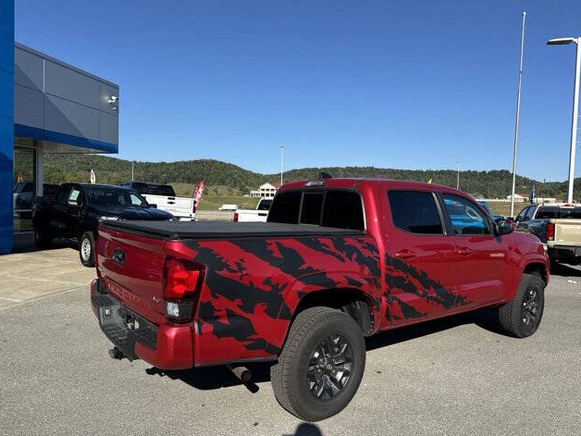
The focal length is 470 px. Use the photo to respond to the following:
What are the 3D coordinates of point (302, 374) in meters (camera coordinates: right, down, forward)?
(0.08, 1.13, 3.39)

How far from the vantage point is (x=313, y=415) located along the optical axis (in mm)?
3468

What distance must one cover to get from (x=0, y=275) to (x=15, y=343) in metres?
4.36

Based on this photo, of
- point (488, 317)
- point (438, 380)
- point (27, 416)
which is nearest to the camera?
point (27, 416)

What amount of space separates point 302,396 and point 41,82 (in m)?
14.9

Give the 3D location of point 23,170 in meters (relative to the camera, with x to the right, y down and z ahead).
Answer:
(-9.47, -1.67, 16.65)

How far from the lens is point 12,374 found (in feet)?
14.0

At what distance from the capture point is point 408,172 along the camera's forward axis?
64.2 m

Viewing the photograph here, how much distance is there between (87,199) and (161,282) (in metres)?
8.31

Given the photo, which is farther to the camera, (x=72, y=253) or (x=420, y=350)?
(x=72, y=253)

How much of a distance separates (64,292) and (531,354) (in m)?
6.82

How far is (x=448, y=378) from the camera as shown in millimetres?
4422

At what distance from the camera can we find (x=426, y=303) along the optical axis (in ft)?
14.3

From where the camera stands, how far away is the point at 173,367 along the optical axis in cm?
295

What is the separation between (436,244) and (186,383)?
2628 millimetres

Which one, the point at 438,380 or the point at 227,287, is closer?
the point at 227,287

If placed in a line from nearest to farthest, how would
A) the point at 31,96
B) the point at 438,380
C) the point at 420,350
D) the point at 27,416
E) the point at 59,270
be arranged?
1. the point at 27,416
2. the point at 438,380
3. the point at 420,350
4. the point at 59,270
5. the point at 31,96

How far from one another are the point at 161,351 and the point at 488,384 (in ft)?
9.95

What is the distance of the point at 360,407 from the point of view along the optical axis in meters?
3.76

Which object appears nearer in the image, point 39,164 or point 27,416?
point 27,416

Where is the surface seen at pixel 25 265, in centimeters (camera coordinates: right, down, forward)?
(-557, 99, 986)

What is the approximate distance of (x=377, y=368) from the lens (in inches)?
182

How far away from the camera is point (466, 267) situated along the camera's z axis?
4.80 metres
